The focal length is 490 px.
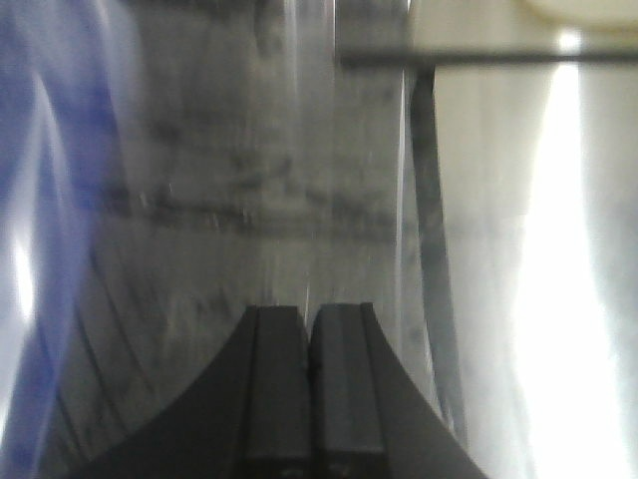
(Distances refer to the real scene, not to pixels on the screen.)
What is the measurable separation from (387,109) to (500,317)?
0.159 m

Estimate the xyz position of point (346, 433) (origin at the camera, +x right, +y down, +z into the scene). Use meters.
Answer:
(0.006, 0.031, 0.070)

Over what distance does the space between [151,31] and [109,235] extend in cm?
17.4

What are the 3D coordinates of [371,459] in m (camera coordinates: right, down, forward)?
(0.009, 0.032, 0.066)

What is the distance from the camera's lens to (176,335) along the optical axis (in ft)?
0.916

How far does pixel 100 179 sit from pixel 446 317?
0.772 feet

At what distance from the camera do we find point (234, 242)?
12.00 inches

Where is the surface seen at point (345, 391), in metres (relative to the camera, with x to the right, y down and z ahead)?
(0.007, 0.028, 0.079)

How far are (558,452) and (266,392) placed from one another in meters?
0.230

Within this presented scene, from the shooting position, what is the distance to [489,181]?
316 millimetres

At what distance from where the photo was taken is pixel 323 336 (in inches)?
3.68

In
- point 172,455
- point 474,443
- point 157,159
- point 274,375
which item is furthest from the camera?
point 157,159

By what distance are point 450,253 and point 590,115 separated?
146 millimetres

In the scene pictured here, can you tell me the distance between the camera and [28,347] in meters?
0.275

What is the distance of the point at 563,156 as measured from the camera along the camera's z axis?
1.056ft

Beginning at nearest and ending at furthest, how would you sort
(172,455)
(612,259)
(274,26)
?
(172,455) → (612,259) → (274,26)

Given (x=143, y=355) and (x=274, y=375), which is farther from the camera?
(x=143, y=355)

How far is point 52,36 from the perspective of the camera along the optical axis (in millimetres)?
384

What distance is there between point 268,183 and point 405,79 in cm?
12.9

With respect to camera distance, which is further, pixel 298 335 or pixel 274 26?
pixel 274 26

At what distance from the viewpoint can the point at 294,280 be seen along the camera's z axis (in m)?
0.294

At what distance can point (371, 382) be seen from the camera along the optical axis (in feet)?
0.268

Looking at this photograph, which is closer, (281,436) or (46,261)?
(281,436)
